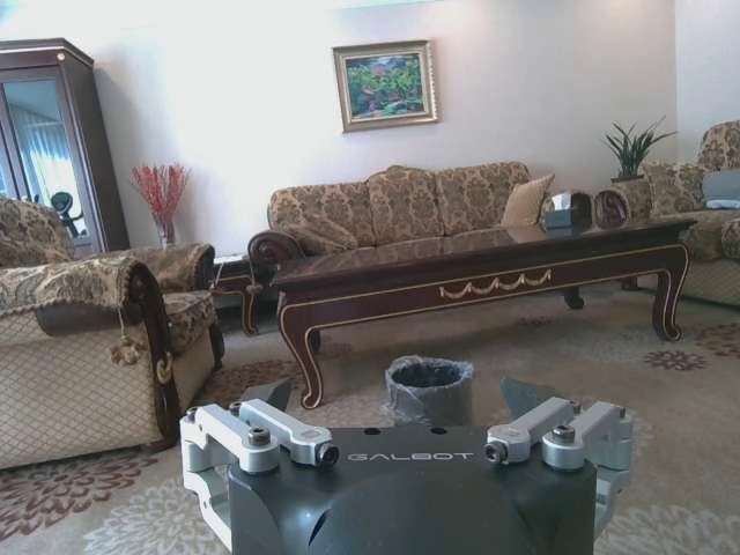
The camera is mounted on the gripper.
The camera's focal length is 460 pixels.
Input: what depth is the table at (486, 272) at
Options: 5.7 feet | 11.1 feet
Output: 5.7 feet
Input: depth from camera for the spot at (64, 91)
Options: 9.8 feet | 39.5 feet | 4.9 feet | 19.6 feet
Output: 9.8 feet
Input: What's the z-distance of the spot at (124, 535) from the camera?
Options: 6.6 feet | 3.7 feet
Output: 3.7 feet
